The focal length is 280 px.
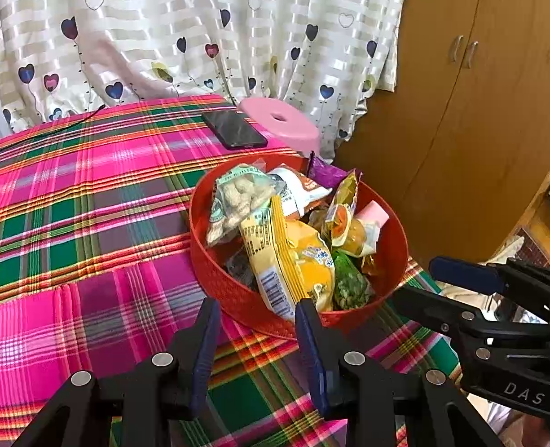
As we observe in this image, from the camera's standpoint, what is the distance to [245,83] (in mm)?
781

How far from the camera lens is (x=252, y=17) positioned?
2.001ft

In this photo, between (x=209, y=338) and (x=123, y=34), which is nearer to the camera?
(x=209, y=338)

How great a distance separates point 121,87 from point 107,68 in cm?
7.0

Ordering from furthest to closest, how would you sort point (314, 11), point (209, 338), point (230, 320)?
point (314, 11) > point (230, 320) > point (209, 338)

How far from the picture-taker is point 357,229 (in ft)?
0.844

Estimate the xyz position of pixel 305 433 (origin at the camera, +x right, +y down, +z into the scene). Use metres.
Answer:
(0.025, 0.151, 0.157)

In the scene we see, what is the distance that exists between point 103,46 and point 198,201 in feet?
1.728

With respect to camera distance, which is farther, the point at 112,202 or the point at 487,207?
the point at 487,207

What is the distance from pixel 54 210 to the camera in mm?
262

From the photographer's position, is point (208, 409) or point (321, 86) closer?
point (208, 409)

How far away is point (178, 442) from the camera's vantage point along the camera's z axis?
13.5cm

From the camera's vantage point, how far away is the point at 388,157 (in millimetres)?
978

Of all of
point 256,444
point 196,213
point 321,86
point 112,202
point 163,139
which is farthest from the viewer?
point 321,86

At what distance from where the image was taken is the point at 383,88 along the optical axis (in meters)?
0.880

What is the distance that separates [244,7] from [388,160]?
0.734 m

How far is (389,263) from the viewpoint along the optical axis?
268mm

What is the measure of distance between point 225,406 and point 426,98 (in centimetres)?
99.5

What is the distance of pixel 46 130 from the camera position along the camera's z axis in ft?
1.353

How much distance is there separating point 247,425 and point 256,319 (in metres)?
0.082

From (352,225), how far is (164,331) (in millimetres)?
193

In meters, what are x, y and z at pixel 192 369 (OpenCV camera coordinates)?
(-0.024, 0.043, 0.072)

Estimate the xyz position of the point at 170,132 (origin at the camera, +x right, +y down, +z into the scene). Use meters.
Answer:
(-0.183, -0.164, 0.451)
